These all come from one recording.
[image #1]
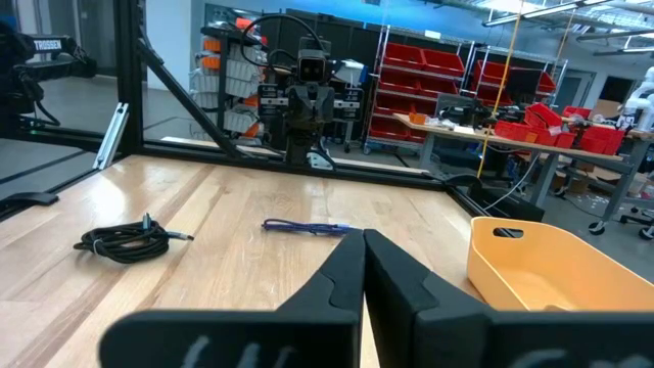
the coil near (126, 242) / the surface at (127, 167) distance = 1.1 feet
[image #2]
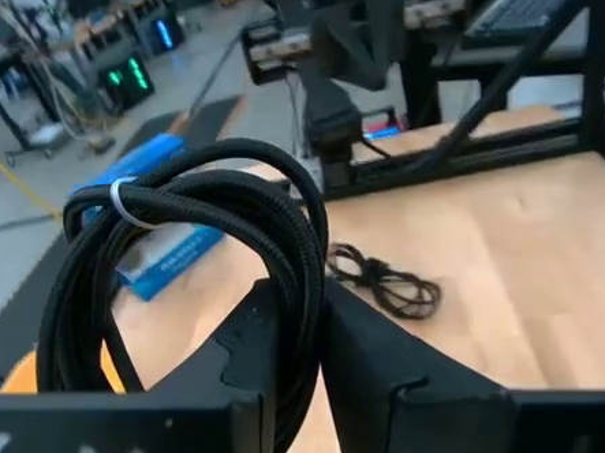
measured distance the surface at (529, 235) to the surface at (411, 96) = 1.6 feet
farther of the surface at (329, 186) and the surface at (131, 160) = the surface at (329, 186)
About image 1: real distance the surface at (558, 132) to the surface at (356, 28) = 9.1 feet
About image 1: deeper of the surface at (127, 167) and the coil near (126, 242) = the surface at (127, 167)
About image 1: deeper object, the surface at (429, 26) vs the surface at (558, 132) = the surface at (429, 26)
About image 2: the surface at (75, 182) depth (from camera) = 10.6 feet
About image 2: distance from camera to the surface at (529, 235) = 1.8 feet
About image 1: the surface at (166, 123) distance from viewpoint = 13.0 feet
